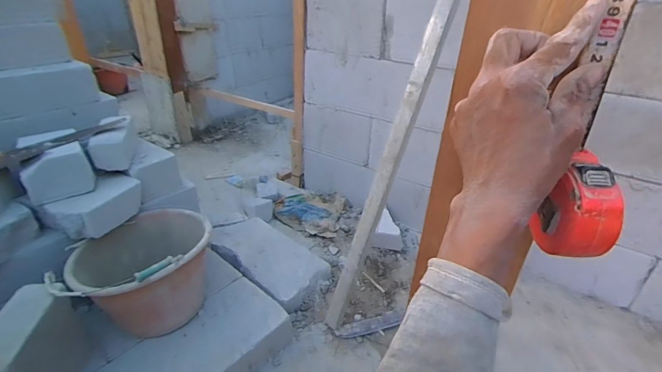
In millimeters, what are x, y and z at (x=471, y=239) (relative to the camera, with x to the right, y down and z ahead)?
(95, 36, 241)

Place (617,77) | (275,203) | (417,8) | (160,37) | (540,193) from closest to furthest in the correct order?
(540,193) → (617,77) → (417,8) → (275,203) → (160,37)

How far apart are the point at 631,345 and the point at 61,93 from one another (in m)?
1.76

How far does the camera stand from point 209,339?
2.675 ft

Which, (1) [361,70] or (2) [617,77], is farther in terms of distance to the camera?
(1) [361,70]

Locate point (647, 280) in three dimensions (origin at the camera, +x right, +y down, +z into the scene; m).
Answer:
(0.925, 0.277, 1.039)

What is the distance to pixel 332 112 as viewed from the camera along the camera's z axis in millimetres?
1392

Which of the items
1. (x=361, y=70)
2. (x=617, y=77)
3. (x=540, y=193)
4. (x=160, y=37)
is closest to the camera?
(x=540, y=193)

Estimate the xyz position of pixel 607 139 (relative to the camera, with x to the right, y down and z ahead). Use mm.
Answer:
(727, -122, 935)

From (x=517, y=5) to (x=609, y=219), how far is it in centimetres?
17.1

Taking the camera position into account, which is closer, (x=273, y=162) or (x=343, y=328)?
(x=343, y=328)

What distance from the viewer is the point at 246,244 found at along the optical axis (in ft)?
4.08

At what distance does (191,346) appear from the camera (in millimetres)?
787

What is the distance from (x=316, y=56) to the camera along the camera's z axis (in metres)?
1.33

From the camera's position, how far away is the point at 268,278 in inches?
41.25

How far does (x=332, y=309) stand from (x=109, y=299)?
1.703 ft

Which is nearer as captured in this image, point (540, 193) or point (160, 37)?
point (540, 193)

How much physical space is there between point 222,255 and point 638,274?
1.25m

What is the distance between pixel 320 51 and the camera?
1321 mm

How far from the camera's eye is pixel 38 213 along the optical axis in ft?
2.50

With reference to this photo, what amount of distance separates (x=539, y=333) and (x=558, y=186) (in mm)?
952

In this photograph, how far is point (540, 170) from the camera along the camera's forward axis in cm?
22.7

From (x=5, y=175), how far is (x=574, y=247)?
113.5cm
